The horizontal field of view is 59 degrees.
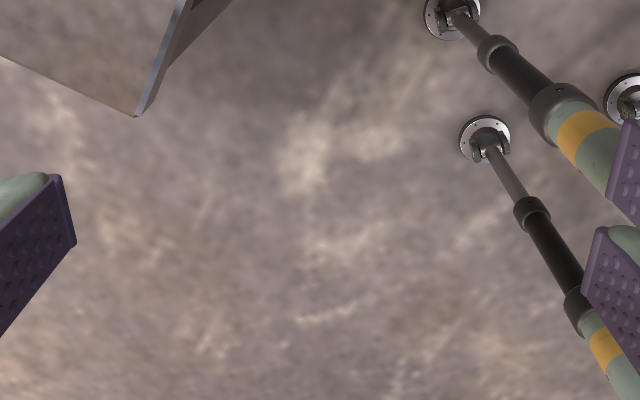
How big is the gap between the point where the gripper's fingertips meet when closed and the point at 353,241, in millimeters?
1099

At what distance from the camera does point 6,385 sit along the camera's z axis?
1446 millimetres

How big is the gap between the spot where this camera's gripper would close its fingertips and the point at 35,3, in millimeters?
208

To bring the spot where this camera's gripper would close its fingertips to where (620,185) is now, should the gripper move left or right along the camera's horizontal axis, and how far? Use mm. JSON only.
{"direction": "right", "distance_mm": 60}

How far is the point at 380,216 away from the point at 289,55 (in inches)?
15.04

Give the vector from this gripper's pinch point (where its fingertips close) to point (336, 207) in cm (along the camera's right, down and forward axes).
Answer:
(3.1, 1.4, 105.5)

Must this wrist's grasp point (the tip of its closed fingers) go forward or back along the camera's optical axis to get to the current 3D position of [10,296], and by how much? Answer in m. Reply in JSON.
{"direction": "back", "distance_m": 0.023}

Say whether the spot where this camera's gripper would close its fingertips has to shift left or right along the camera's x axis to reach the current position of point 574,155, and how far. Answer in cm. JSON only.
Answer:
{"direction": "right", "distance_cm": 20.1}

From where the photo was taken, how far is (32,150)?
113.8cm

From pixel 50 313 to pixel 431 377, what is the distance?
924mm

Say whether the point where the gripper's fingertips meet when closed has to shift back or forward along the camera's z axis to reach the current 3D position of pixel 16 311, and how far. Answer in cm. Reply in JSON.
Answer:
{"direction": "back", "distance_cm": 2.1}

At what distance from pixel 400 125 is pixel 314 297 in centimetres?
44.8

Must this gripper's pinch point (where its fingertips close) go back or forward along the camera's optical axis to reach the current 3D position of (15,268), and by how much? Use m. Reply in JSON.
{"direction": "back", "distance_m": 0.021}

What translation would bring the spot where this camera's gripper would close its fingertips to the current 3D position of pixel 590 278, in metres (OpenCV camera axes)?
(0.061, 0.016, 0.003)

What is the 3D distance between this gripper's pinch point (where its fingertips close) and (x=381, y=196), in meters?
1.048

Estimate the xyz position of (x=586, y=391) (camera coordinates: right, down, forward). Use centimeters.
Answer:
(66.3, 47.6, 141.6)

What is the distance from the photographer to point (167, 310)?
4.338 ft

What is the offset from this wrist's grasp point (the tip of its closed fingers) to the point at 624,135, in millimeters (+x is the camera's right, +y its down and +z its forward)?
(60, -15, -13)

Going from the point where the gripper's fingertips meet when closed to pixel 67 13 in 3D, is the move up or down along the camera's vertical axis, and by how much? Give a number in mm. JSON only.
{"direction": "up", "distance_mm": 88}

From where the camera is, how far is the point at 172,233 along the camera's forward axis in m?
1.223
